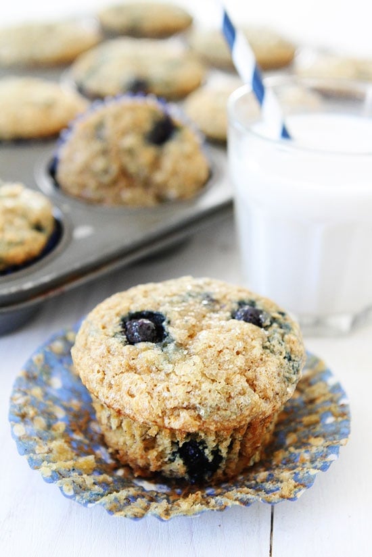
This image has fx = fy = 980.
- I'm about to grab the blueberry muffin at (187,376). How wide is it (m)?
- 0.078 meters
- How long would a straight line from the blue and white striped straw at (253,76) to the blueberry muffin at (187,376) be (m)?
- 0.150 meters
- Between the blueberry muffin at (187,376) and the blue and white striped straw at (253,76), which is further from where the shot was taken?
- the blue and white striped straw
